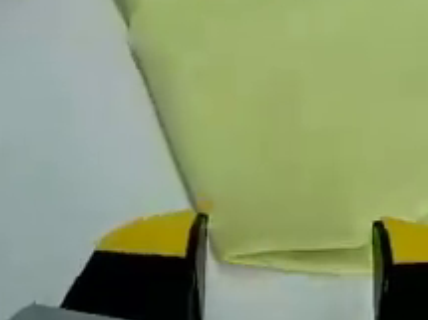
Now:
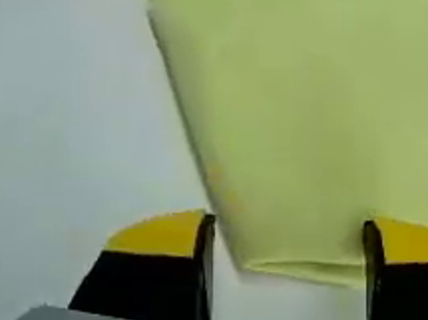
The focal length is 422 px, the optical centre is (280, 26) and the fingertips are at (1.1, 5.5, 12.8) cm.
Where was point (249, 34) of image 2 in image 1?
[219, 54]
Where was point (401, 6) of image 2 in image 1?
[359, 20]
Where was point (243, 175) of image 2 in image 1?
[218, 178]
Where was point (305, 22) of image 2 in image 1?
[271, 40]
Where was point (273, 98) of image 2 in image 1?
[243, 109]
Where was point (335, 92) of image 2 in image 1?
[299, 101]
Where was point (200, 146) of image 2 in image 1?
[179, 154]
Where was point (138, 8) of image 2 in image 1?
[118, 37]
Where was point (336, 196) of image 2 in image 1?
[304, 193]
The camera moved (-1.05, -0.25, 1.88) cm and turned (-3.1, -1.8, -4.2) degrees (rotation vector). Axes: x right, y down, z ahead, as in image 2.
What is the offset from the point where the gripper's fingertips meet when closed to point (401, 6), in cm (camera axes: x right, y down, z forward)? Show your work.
Match in image 1: (359, 20)
Lens distortion: too large to triangulate
Depth by eye ≈ 20.3 cm
Right of the camera ≈ 6.0 cm
Down from the camera ≈ -1.0 cm
Offset = (right, down, depth) - fingertips = (6.0, -1.0, 20.3) - (1.1, 5.5, 12.8) = (4.9, -6.5, 7.5) cm
Would the fingertips close on that exact spot? no
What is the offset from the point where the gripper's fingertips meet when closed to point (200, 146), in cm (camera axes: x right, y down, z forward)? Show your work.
Match in image 1: (179, 154)
Lens distortion: too large to triangulate
Depth by eye ≈ 14.6 cm
Right of the camera ≈ -2.9 cm
Down from the camera ≈ 4.3 cm
Offset = (right, down, depth) - fingertips = (-2.9, 4.3, 14.6) - (1.1, 5.5, 12.8) = (-4.0, -1.2, 1.8) cm
Would the fingertips close on that exact spot? no
